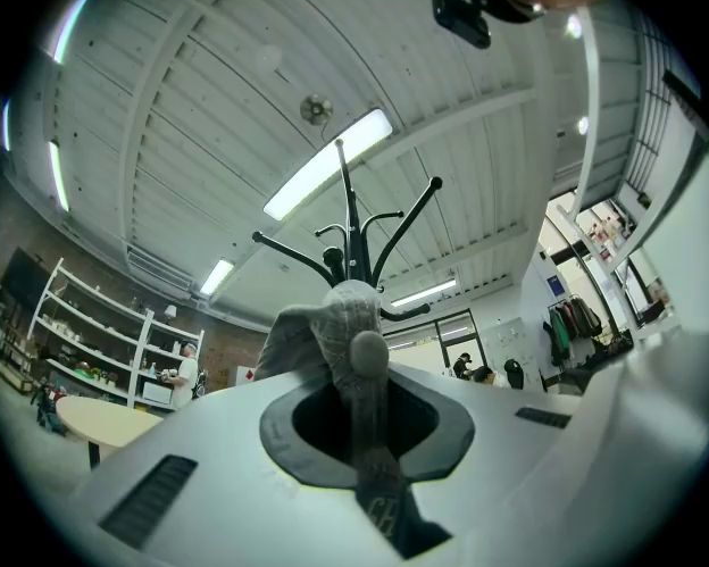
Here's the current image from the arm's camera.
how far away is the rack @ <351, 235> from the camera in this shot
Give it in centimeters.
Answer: 32.6 cm or so.
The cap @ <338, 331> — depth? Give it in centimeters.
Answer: It's roughly 8.5 cm from the lens.
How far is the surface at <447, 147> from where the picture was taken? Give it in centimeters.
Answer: Roughly 116.0 cm.
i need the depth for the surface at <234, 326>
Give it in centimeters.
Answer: Looks like 336.2 cm.
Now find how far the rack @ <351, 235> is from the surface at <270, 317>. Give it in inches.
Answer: Just about 173.0 in.
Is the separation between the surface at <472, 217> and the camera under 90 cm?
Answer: No.
